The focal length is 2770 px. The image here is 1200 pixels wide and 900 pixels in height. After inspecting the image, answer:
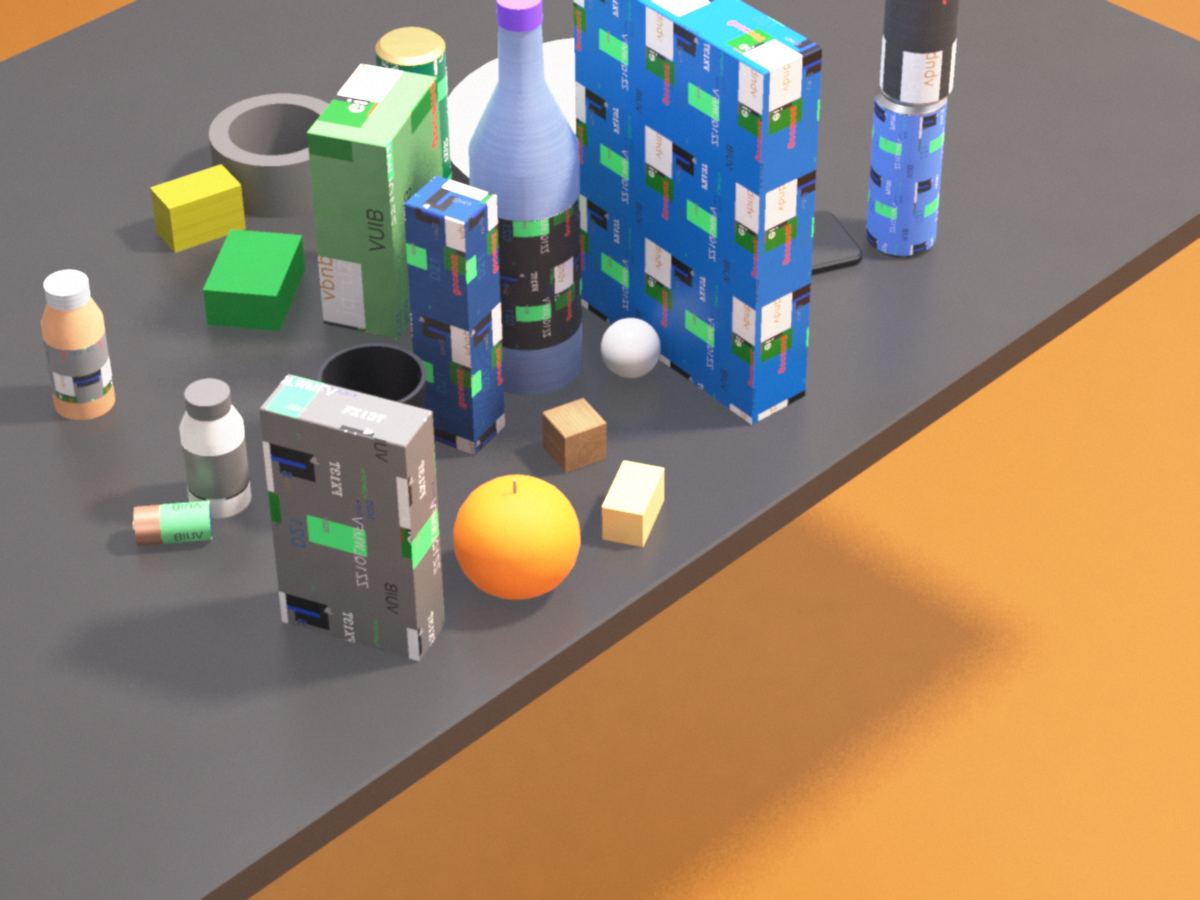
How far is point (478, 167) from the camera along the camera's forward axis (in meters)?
1.879

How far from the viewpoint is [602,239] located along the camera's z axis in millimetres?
2006

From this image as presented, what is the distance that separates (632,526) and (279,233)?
0.418 metres

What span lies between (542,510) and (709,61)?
31.5 centimetres

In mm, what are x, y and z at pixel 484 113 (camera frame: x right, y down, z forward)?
(-78, -228, 1876)

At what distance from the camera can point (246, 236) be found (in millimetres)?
2085

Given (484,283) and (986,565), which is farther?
(986,565)

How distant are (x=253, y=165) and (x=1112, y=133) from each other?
69.2 centimetres

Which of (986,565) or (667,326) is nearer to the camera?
(667,326)

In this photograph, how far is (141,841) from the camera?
164.8cm

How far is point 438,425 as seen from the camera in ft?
6.335

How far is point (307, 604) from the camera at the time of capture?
1777mm

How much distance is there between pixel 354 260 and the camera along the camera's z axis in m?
2.003

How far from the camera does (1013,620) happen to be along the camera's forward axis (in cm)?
279.0

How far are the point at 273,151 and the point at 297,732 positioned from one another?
2.171 ft

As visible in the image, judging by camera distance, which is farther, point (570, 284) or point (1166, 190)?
point (1166, 190)

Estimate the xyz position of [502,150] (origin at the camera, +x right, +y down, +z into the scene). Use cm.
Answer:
(-6.6, -20.1, 186.4)

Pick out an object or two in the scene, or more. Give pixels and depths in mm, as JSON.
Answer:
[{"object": "block", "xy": [254, 280], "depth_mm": 2041}, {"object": "cube", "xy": [574, 435], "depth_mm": 1896}]
